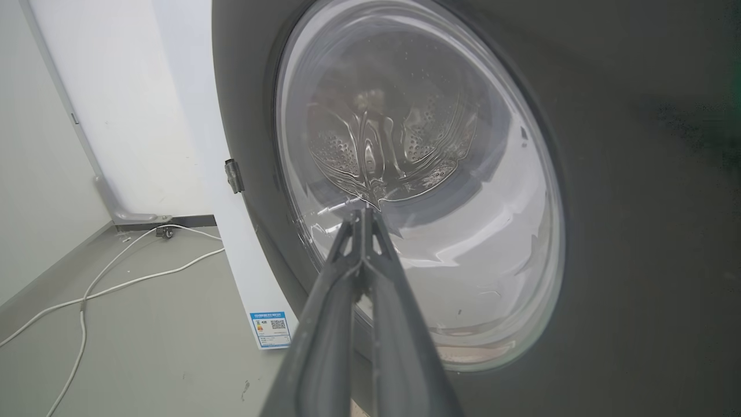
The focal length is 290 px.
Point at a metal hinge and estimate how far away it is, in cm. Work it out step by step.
Location: (233, 167)
Edge pixels: (229, 159), (237, 192)
Apparent size = sqrt((237 - 229)^2 + (192 - 159)^2) = 34 px
Physical size ≈ 4.6 cm
Depth = focal length * physical size / apparent size = 290 * 4.6 / 34 = 39.2 cm
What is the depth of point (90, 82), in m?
0.87
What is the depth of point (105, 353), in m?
0.66
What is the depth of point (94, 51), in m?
0.83
